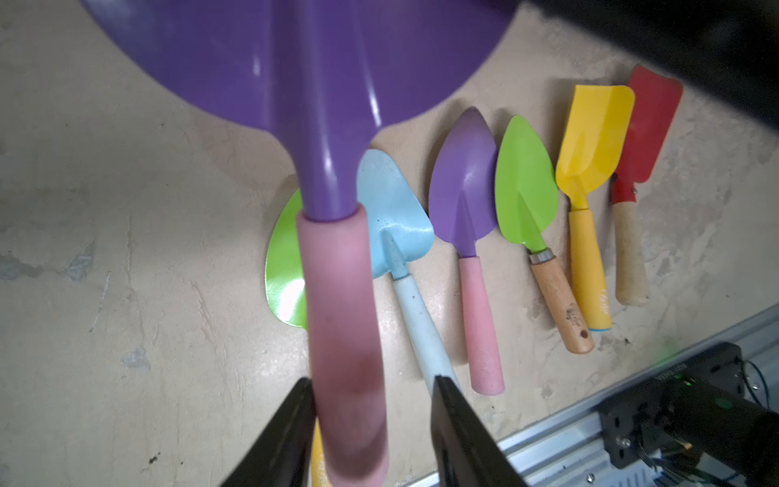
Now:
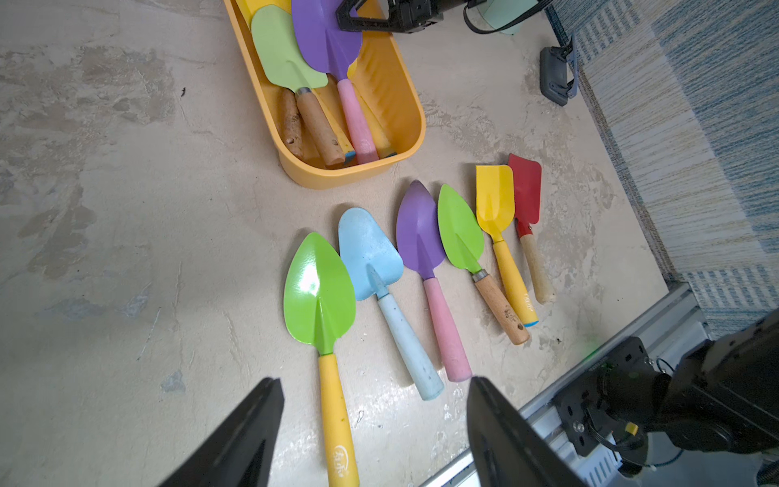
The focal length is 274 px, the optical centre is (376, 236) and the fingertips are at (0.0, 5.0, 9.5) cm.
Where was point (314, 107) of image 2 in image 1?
out of view
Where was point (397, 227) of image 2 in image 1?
[432, 179]
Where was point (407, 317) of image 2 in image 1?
[429, 306]
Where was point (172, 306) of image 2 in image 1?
[124, 271]
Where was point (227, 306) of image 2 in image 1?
[194, 275]
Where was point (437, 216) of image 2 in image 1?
[495, 165]
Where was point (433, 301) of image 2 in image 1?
[468, 289]
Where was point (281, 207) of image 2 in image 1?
[264, 141]
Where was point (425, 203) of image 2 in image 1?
[481, 145]
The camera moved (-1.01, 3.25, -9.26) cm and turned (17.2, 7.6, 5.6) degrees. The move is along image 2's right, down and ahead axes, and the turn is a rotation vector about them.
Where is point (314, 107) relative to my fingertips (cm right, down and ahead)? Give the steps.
In image 1: out of view, so can't triangulate
Depth by eye ≈ 27.9 cm
Right of the camera ≈ -6.3 cm
Down from the camera ≈ -12.3 cm
Offset = (right, down, depth) − fingertips = (-6.3, -12.3, 27.9) − (0.0, 5.0, 9.5) = (-6.3, -17.3, 18.4) cm
Between the fingers? no
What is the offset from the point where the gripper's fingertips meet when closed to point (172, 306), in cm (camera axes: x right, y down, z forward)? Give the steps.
In image 1: (124, 271)
Lens distortion: small
Without the rotation = (124, 271) rotated by (-17.2, -7.6, -5.6) degrees = (20, 410)
Disparity in x = 20 − 172 = -152 px
Pixels from centre = 20 − 376 = -356 px
Depth = (focal length × move right − pixels from centre × move ahead) ÷ disparity = (274 × (-1.01) − (-356) × (-9.26)) ÷ (-152) = (-276.74 − 3296.56) ÷ (-152) = -3573.3 ÷ (-152) = 23.5 cm
Right of the camera ≈ -17.5 cm
Down from the camera ≈ 5.7 cm
Offset = (right, down, depth) − fingertips = (-17.5, 5.7, 23.5) − (0.0, 5.0, 9.5) = (-17.5, 0.7, 14.0) cm
Between the fingers? no
